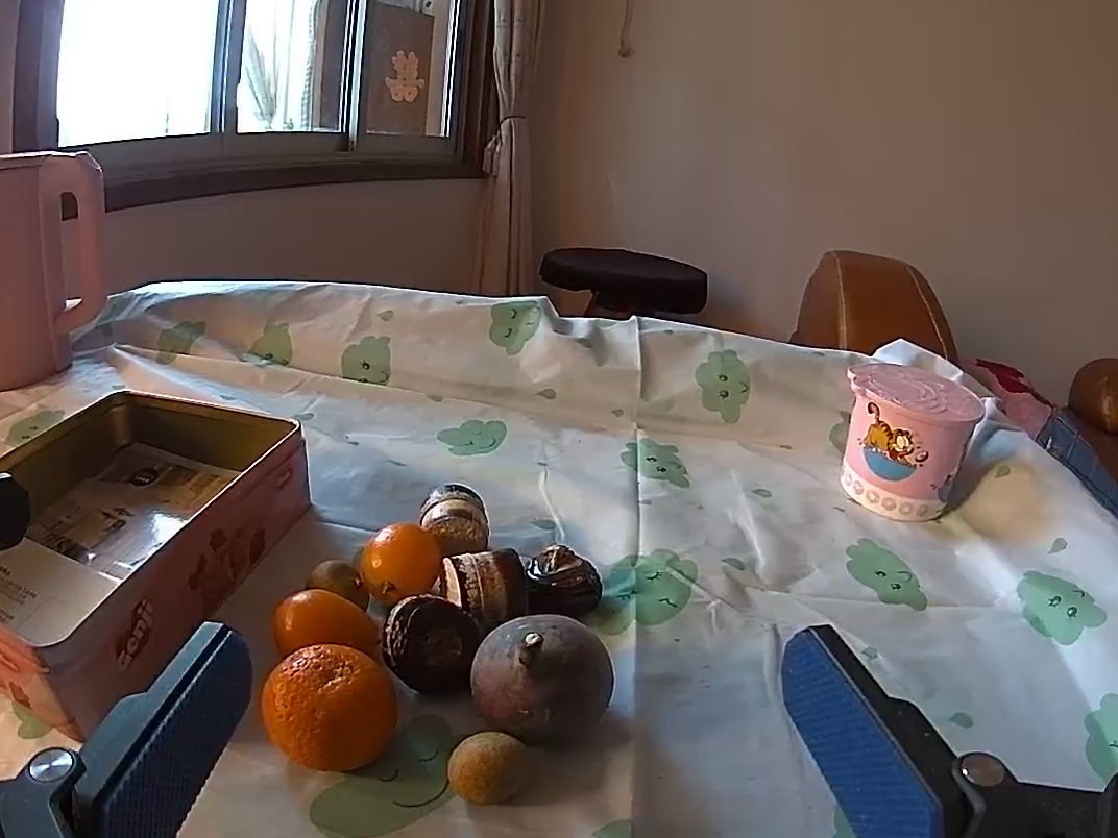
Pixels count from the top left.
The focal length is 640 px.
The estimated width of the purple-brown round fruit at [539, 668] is five centimetres.
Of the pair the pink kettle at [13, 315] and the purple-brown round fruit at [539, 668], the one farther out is the pink kettle.
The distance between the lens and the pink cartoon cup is thirty-five centimetres.
